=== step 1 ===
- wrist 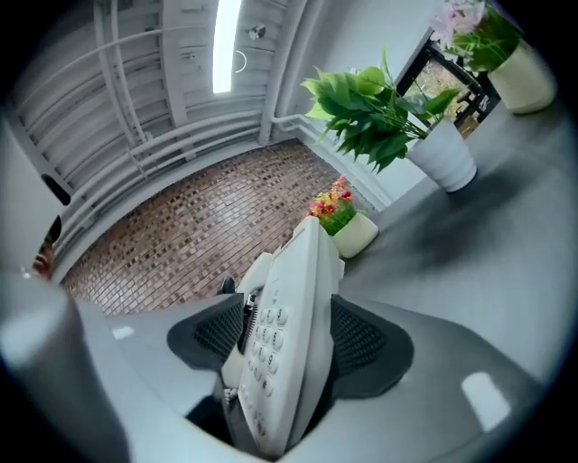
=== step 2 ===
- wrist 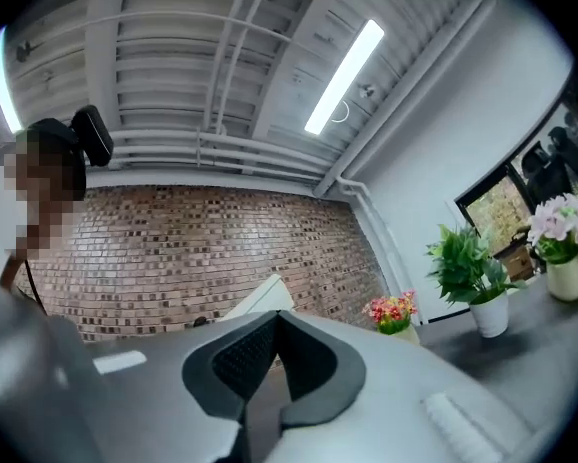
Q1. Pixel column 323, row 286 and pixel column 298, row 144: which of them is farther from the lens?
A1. Pixel column 298, row 144.

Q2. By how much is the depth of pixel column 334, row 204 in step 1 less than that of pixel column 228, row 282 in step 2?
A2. 2.8 feet.

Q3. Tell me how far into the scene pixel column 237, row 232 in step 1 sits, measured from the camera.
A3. Around 4.4 feet.

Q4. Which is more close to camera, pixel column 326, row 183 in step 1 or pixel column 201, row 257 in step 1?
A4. Pixel column 201, row 257 in step 1.

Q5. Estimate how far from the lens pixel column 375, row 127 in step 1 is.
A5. Around 0.5 feet.

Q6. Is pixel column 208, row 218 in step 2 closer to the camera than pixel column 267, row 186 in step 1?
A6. Yes.

